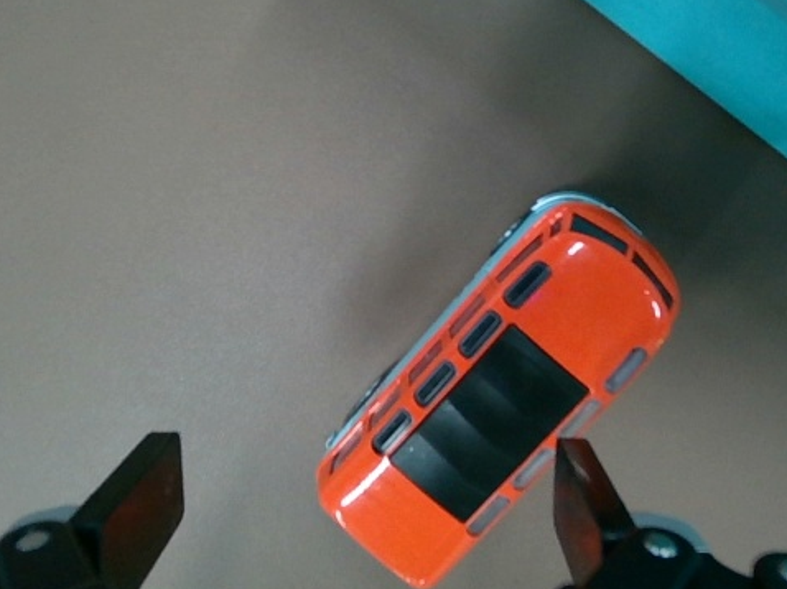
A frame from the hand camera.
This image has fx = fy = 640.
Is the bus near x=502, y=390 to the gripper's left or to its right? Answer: Right
